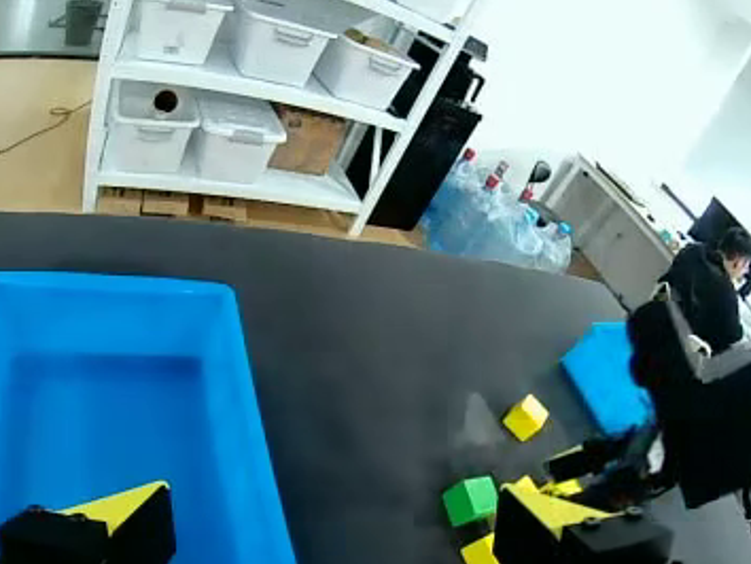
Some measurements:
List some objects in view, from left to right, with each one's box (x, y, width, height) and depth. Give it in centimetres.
- white storage shelf: [100, 153, 261, 61]; 177.0 cm
- white plastic bin: [104, 83, 95, 91]; 129.6 cm
- white storage shelf: [112, 34, 293, 97]; 120.2 cm
- white plastic bin: [195, 93, 91, 91]; 141.7 cm
- cardboard box: [267, 104, 81, 72]; 164.7 cm
- white plastic bin: [314, 34, 106, 76]; 134.2 cm
- large plastic water bottle: [422, 146, 60, 87]; 188.7 cm
- green cube: [443, 475, 56, 51]; 30.7 cm
- yellow cube: [503, 394, 46, 47]; 39.9 cm
- blue block: [562, 322, 91, 113]; 48.6 cm

